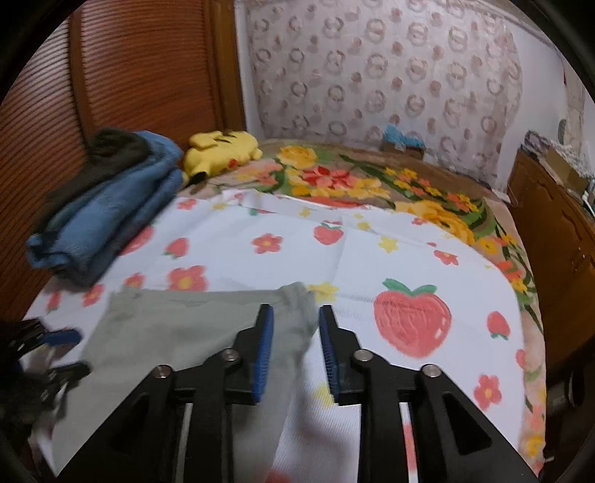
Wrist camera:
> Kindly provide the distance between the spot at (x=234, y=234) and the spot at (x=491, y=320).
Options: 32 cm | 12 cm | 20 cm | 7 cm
32 cm
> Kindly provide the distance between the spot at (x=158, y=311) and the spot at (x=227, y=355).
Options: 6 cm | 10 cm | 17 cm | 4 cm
17 cm
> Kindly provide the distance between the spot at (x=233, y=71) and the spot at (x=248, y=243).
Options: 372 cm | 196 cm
196 cm
